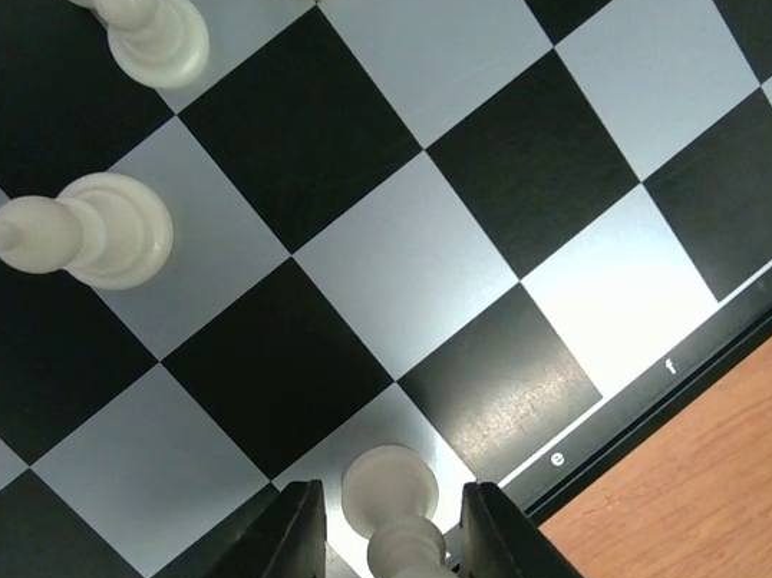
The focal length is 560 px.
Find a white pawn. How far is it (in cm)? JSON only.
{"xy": [388, 486], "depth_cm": 10.3}
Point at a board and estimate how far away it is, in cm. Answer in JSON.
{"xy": [487, 204], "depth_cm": 10.8}
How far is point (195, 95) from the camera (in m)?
0.098
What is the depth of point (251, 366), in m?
0.106
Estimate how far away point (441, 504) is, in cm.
11.6
